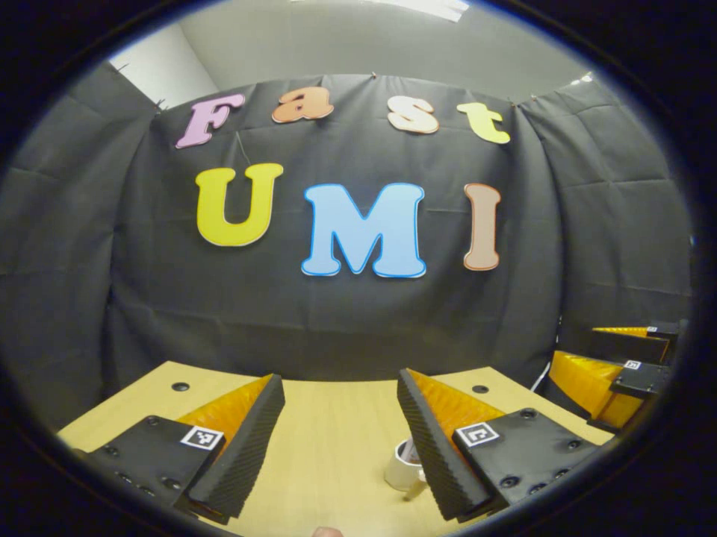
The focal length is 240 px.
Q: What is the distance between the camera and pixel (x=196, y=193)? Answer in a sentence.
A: By my estimate, pixel (x=196, y=193) is 59.0 cm from the camera.
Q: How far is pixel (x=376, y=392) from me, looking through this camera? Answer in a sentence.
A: By my estimate, pixel (x=376, y=392) is 62.9 cm from the camera.
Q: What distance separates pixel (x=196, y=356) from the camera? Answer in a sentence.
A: The camera is separated from pixel (x=196, y=356) by 61.6 cm.
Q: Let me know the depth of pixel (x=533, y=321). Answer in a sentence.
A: Looking through the camera, pixel (x=533, y=321) is about 63.4 cm away.
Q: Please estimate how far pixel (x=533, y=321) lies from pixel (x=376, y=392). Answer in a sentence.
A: A string stretched from pixel (x=533, y=321) to pixel (x=376, y=392) would measure 58.7 cm.
